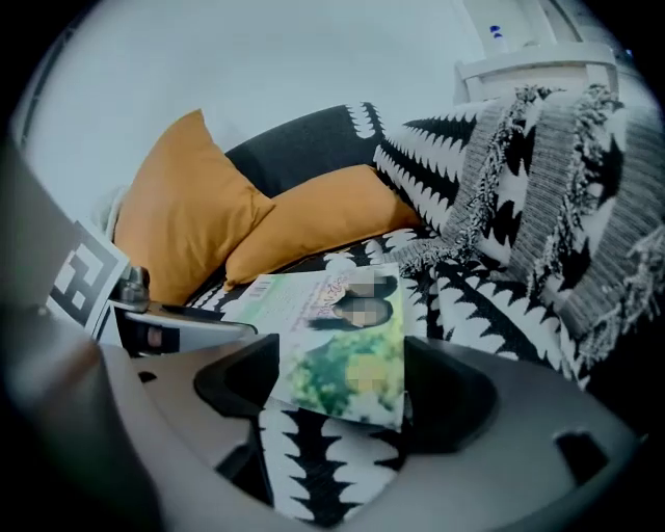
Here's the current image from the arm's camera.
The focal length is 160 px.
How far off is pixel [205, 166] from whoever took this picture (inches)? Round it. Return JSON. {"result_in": 8}
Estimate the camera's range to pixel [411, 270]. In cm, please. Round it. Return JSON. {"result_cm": 16}
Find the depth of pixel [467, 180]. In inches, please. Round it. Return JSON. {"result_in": 5}
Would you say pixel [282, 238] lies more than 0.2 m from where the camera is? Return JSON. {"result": true}
